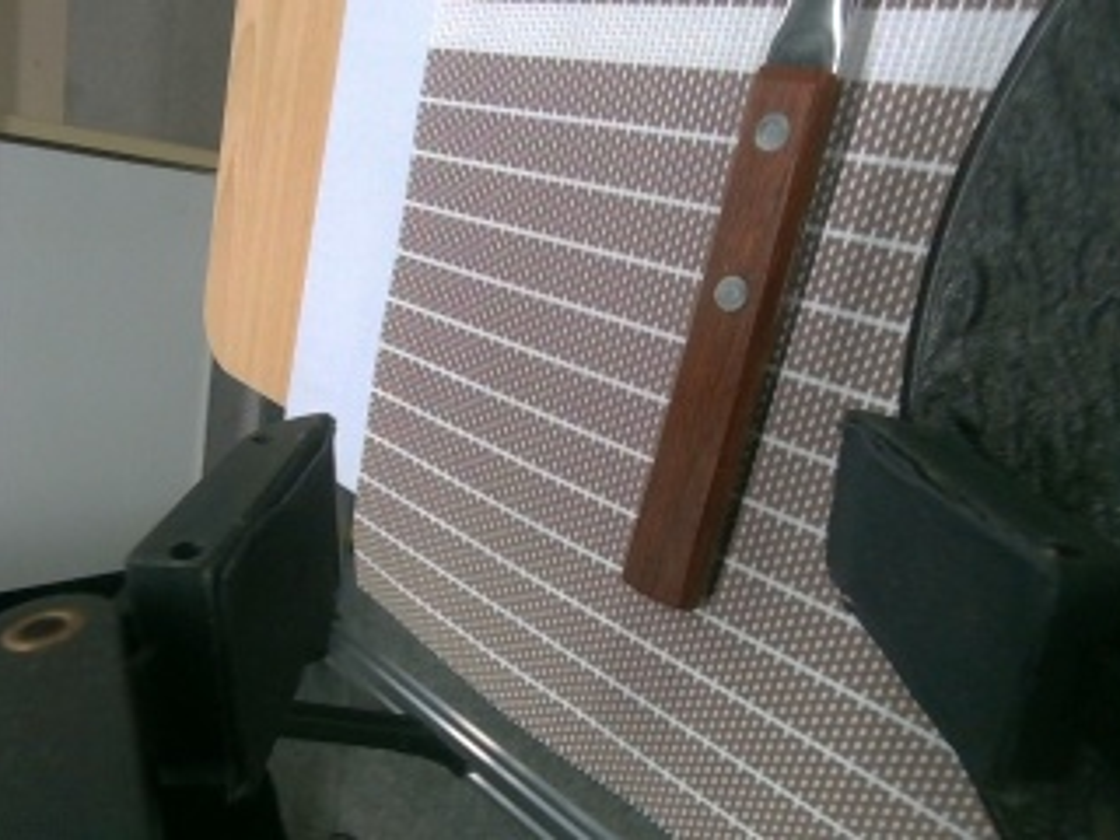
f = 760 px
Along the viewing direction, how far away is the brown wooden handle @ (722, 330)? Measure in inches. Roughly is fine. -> About 5 inches from the camera.
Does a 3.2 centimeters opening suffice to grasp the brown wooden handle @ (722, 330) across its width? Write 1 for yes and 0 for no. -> 1
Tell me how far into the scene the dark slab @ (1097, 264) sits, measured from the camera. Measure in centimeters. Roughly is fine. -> 9 centimeters, roughly.
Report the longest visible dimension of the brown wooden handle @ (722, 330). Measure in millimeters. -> About 96 millimeters.
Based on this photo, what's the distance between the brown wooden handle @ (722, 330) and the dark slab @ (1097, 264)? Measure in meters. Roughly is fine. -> Roughly 0.05 meters in a straight line.
